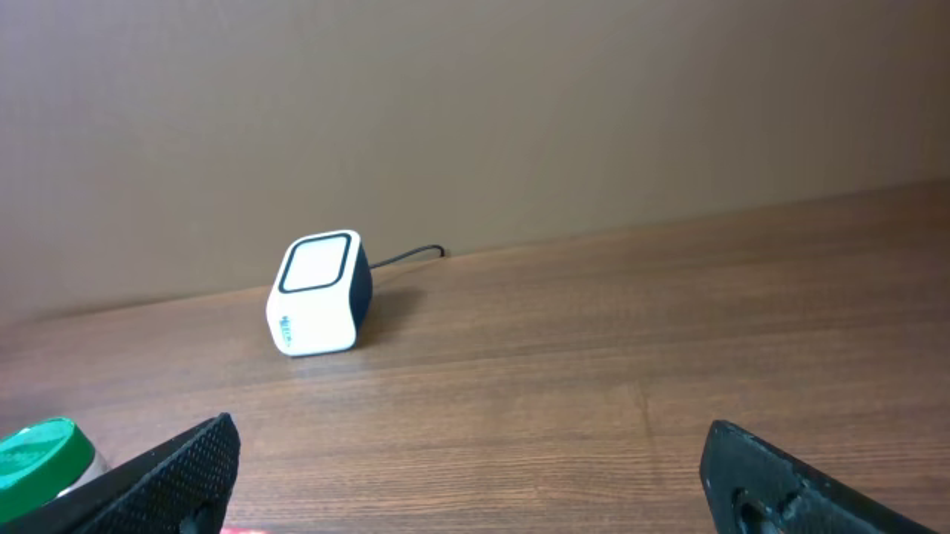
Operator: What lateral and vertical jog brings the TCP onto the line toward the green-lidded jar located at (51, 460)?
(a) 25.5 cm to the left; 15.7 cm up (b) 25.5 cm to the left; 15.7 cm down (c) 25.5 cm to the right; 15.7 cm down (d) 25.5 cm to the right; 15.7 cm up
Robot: (b) 25.5 cm to the left; 15.7 cm down
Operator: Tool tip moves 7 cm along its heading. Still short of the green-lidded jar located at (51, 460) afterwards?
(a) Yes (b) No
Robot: (a) Yes
